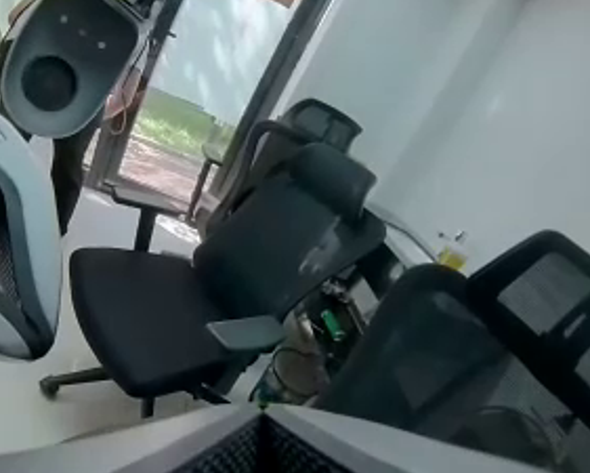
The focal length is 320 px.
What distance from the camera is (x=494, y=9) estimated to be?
141.1 cm

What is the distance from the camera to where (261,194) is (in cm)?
118.4

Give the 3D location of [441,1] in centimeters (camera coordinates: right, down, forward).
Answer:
(90.7, -141.8, 160.5)

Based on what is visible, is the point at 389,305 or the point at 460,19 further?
the point at 460,19

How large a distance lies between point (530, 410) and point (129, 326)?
0.816m

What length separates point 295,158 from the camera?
1147 mm

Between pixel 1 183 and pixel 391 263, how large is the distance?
1055mm

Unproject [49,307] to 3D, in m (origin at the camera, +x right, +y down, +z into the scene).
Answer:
(-0.101, 0.029, 0.107)

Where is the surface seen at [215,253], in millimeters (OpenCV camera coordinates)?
(-290, 61, 1125)

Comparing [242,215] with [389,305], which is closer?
[389,305]

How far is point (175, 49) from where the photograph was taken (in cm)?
174.9

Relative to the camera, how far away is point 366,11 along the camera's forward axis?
1.585 m

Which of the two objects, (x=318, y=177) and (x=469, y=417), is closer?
(x=469, y=417)

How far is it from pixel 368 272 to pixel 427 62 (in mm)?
1432

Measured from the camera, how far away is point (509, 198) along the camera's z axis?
1.257m

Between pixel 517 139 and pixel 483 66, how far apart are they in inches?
22.78

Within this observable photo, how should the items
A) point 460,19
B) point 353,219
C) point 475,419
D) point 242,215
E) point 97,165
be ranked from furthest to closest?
point 97,165 > point 460,19 > point 242,215 > point 353,219 > point 475,419

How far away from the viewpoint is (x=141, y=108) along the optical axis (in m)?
1.897

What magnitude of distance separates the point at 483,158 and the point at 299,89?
103.6 cm

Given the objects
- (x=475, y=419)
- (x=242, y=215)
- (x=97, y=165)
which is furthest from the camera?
(x=97, y=165)

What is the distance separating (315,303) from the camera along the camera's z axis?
1.455m

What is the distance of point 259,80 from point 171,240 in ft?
3.947

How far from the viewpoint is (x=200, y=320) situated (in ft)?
2.909
